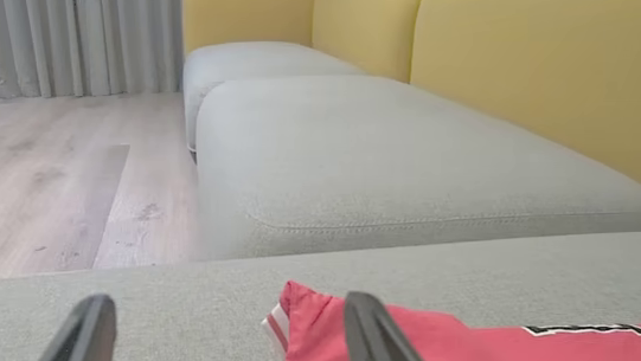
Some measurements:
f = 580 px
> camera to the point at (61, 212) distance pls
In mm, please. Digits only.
1563
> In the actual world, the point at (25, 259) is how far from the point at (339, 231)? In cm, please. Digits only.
94.9
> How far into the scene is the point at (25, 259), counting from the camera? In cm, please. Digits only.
126.7
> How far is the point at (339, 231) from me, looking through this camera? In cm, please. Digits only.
65.1
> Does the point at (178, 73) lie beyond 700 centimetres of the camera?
No.
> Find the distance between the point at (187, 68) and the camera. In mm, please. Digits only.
2318
